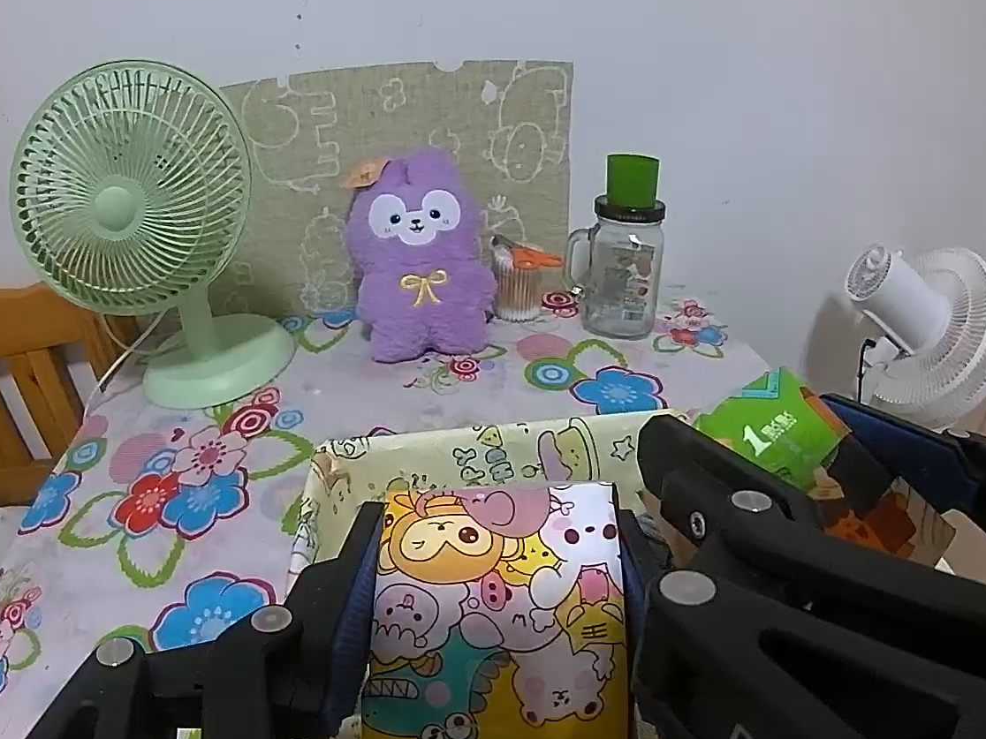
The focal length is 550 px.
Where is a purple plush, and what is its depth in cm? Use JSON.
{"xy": [411, 228], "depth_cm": 50.6}
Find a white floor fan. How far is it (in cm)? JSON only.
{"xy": [941, 307], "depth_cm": 56.7}
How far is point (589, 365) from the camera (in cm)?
51.2
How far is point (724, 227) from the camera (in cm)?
66.8
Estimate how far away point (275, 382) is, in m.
0.50
